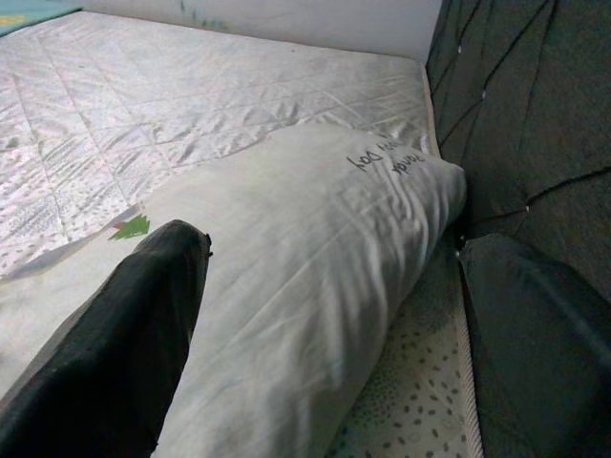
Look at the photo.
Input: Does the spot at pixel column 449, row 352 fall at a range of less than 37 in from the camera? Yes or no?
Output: Yes.
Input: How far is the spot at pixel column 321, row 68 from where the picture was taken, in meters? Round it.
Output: 1.13 m.
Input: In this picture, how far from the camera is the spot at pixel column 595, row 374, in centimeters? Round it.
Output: 6 cm.
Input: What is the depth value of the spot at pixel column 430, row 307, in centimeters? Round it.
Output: 51 cm.
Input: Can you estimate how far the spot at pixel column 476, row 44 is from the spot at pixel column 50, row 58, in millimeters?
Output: 1045 mm.
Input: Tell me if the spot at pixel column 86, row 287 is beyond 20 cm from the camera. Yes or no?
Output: Yes.
